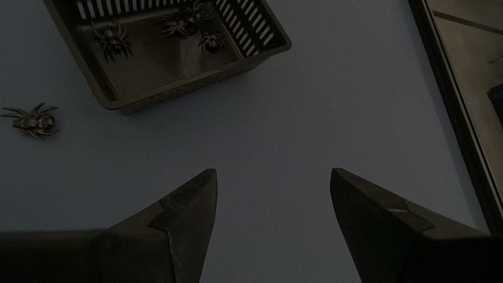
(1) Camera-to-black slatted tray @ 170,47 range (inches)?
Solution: 9.2 inches
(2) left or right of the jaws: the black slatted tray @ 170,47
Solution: left
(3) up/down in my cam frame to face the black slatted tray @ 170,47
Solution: up
